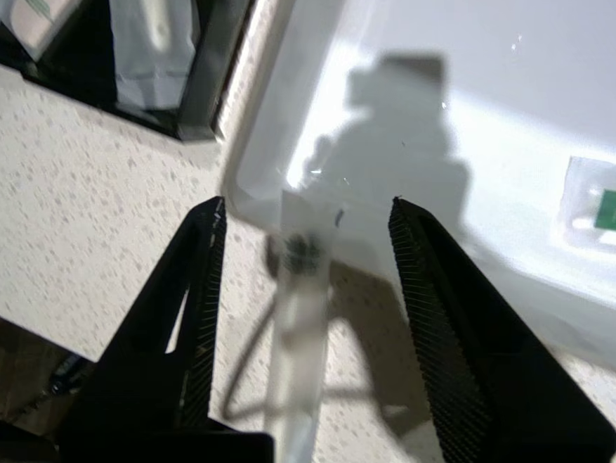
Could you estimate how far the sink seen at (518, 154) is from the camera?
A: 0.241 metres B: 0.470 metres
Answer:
A
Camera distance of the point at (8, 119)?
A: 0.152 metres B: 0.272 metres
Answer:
B
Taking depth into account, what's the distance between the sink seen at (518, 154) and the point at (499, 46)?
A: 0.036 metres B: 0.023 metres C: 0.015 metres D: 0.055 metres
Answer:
D
